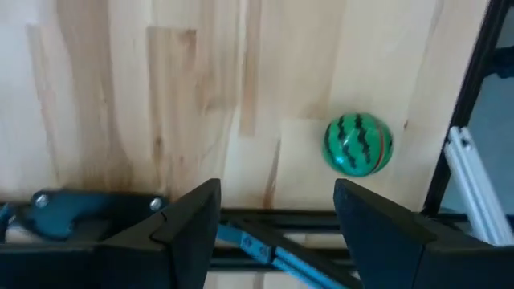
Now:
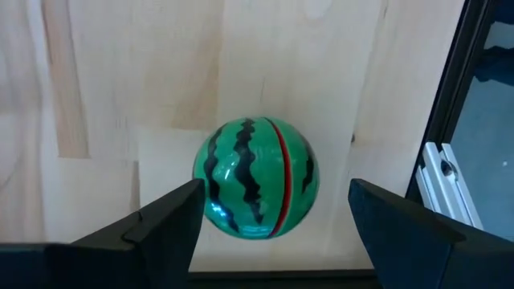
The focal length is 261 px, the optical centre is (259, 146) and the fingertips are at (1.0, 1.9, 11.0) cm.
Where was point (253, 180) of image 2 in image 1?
[366, 142]
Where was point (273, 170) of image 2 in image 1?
[375, 138]
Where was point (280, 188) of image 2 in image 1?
[379, 146]
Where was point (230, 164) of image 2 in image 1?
[354, 135]
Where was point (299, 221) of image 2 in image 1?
[387, 164]
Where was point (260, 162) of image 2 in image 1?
[369, 134]
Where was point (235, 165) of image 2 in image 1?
[358, 135]
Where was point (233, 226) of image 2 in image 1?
[353, 166]
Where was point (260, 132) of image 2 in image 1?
[366, 120]
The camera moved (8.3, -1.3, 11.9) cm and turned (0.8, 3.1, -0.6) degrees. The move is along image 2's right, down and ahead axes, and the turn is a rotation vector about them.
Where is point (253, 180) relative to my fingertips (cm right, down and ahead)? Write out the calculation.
In image 1: (366, 142)
Lens distortion: small
Without the rotation = (366, 142) rotated by (-0.8, -3.1, 0.6) degrees = (350, 147)
Parallax in x = 350 - 253 = 97 px
Pixels from centre = 350 - 259 = 91 px
Depth = (focal length × move right - pixels from centre × move ahead) / parallax = (261 × 8.3 - 91 × 11.9) / 97 = (2166.3 - 1082.9) / 97 = 1083.4 / 97 = 11.2 cm
Right of the camera = (x - centre x) × depth / focal length = (253 - 259) × 11.2 / 261 = -0.3 cm
Down from the camera = (y - centre y) × depth / focal length = (180 - 146) × 11.2 / 261 = 1.5 cm
Offset = (right, down, depth) - fingertips = (-0.3, 1.5, 11.2) - (1.0, 1.9, 11.0) = (-1.3, -0.4, 0.2) cm
Between the fingers? yes
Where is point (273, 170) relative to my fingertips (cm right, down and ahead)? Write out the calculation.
In image 1: (375, 138)
Lens distortion: small
Without the rotation = (375, 138) rotated by (-0.8, -3.1, 0.6) degrees = (358, 143)
Parallax in x = 358 - 273 = 85 px
Pixels from centre = 358 - 259 = 99 px
Depth = (focal length × move right - pixels from centre × move ahead) / parallax = (261 × 8.3 - 99 × 11.9) / 85 = (2166.3 - 1178.1) / 85 = 988.2 / 85 = 11.6 cm
Right of the camera = (x - centre x) × depth / focal length = (273 - 259) × 11.6 / 261 = 0.6 cm
Down from the camera = (y - centre y) × depth / focal length = (170 - 146) × 11.6 / 261 = 1.1 cm
Offset = (right, down, depth) - fingertips = (0.6, 1.1, 11.6) - (1.0, 1.9, 11.0) = (-0.4, -0.8, 0.6) cm
Between the fingers? maybe
